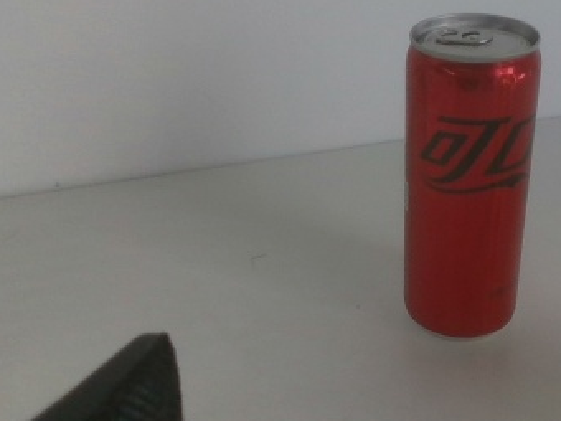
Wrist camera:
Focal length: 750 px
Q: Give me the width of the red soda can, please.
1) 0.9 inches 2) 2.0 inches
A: 2)
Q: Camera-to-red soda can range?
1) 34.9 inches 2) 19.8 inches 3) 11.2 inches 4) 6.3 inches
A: 3)
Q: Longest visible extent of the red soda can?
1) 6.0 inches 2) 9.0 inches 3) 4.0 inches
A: 1)
